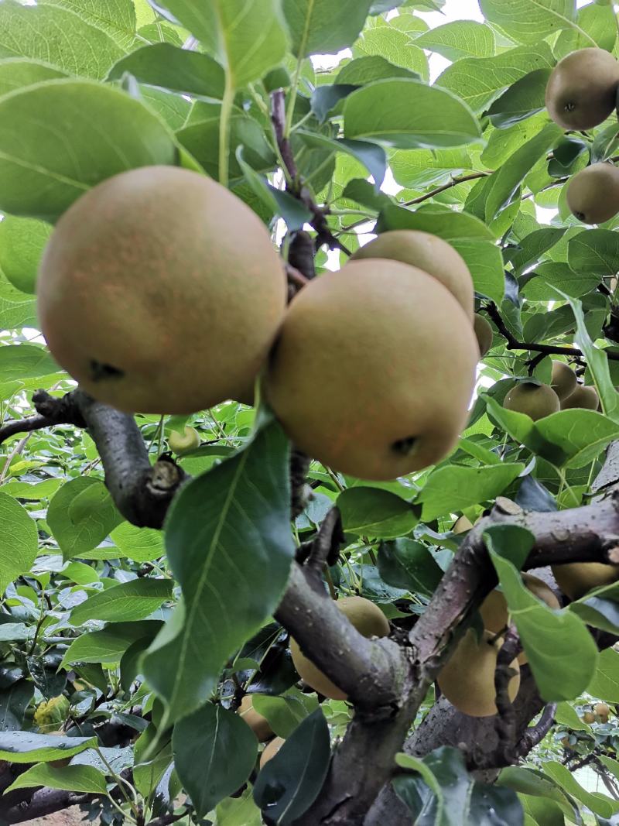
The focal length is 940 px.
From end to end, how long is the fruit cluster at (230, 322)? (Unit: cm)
14.9 centimeters
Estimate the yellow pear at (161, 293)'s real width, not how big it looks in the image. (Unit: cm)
8.0 centimeters
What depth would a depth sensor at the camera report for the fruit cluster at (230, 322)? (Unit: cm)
30.2 centimeters
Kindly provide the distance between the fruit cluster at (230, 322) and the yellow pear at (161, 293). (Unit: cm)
2.4 centimeters
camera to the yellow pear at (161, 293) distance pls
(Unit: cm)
29.3 centimeters
